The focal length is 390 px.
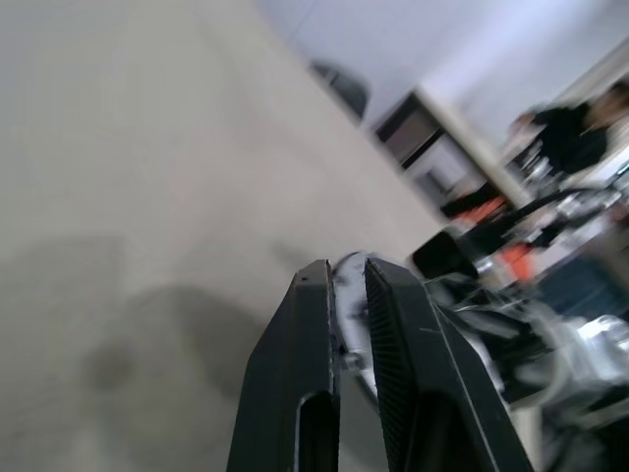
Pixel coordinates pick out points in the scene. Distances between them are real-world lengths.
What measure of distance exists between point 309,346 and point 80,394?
4.46 inches

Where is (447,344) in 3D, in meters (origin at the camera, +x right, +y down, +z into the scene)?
(0.023, 0.018, 0.065)

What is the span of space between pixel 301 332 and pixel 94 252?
142 millimetres

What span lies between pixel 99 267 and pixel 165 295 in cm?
3.1

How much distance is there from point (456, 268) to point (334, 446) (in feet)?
0.620

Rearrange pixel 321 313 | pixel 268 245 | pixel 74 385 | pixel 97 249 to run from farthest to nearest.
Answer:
pixel 268 245 → pixel 97 249 → pixel 74 385 → pixel 321 313

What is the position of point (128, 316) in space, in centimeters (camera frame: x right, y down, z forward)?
(-7.8, 3.4, 16.5)

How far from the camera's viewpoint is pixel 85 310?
153 mm

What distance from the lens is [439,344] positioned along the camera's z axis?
0.065 meters

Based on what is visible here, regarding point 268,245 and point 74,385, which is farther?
point 268,245

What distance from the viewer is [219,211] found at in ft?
0.813

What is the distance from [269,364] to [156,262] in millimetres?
145

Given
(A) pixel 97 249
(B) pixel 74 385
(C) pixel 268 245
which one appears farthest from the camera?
(C) pixel 268 245

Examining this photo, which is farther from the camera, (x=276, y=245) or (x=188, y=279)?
(x=276, y=245)

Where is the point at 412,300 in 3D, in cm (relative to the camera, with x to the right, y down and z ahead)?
(1.9, 1.2, 7.3)

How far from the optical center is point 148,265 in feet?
0.613

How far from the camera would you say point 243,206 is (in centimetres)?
27.0

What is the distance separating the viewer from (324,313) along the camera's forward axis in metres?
0.069

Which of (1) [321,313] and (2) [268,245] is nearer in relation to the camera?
(1) [321,313]

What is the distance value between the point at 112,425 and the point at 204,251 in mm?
102

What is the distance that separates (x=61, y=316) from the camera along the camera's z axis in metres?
0.146

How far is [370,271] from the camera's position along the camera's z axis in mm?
91

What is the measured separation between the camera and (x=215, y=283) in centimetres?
20.8
